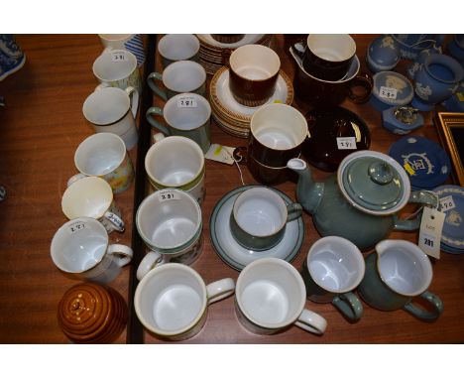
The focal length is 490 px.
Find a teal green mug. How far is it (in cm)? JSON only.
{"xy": [400, 280], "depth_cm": 71.9}
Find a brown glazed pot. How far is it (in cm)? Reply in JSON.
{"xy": [91, 314], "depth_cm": 62.2}
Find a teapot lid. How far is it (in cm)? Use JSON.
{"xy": [374, 183], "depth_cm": 64.7}
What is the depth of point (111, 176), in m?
0.750
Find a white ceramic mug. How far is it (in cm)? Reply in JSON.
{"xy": [176, 301], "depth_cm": 69.6}
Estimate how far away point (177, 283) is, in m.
0.699
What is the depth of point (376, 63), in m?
0.919
